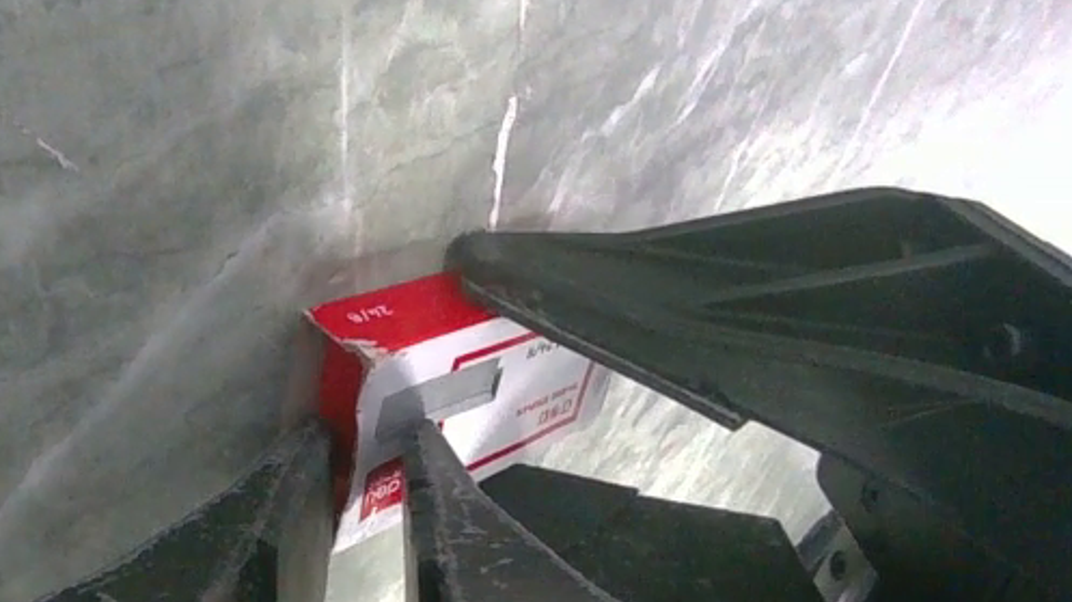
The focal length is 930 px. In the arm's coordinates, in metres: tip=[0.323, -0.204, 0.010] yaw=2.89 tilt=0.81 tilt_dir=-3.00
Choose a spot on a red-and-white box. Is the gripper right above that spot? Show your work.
Red-and-white box: pixel (428, 359)
Spot straight below the gripper: (365, 429)
Gap right in the picture ~ 0.008 m
Gap up in the picture ~ 0.012 m
Picture right, in the arm's axes = (cos(yaw), sin(yaw)) = (cos(2.89), sin(2.89)) = (-0.969, 0.249)
Picture up, in the arm's axes = (-sin(yaw), cos(yaw)) = (-0.249, -0.969)
Move = gap right * picture right + gap up * picture up = 0.008 * (-0.969, 0.249) + 0.012 * (-0.249, -0.969) = (-0.011, -0.010) m
New position = tip + move = (0.323, -0.204) + (-0.011, -0.010) = (0.312, -0.214) m
Length of the move = sqrt((-0.011)**2 + (-0.010)**2) = 0.015 m
Lined up (within 0.02 m)? 0.015 < 0.02, so yes
